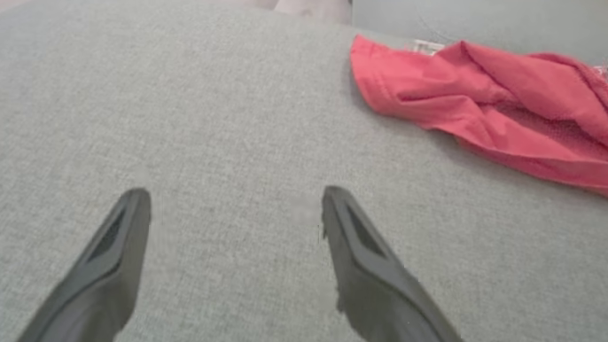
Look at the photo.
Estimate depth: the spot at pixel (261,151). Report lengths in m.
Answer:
0.246 m.
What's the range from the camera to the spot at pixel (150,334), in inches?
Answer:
6.3 in.
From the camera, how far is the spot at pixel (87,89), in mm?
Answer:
259 mm.
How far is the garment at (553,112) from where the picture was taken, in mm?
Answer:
311 mm.
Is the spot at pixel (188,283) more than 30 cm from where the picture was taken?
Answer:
No.
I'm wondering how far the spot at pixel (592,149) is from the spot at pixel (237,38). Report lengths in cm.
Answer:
26.6 cm.
